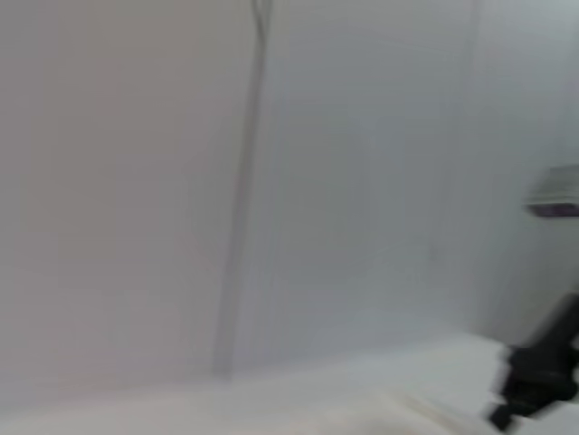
Q: I need to know which of the point at (469,346) and the point at (282,329) is farther from the camera.
A: point at (469,346)
Q: Please report the distance between the lens and the point at (544,252). (in cm) No need to be exact. Just the number.
A: 126
Q: Measured from the camera, is the point at (573,45) farther than the point at (327,293)? (Y/N)
A: Y
Q: depth from camera for the point at (487,236)
(in cm) No need to be exact. Just the number.
A: 104
Q: Guess how far the point at (183,296) is from the lens. (in cm) No need to be exact. Just the number.
A: 57
Q: I need the actual distance from the point at (573,45) to the point at (183,296), not the on-screen one. (in cm) No need to be exact. Just the number.
A: 101
